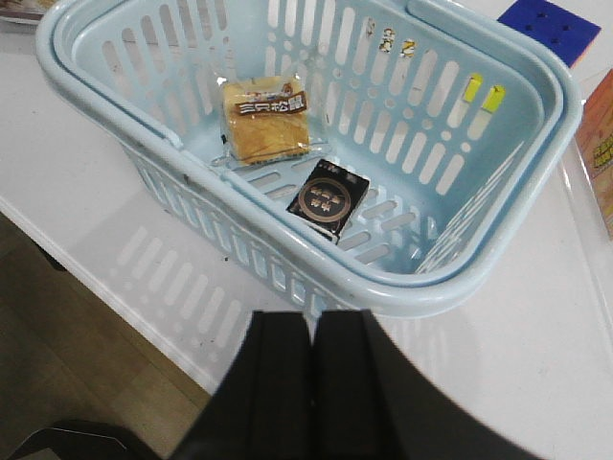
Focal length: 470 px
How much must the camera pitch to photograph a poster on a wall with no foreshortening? 61 deg
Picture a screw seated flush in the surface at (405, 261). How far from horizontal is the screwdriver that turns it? 88 deg
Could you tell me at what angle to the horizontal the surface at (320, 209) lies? 2 deg
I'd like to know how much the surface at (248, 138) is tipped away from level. 64 deg
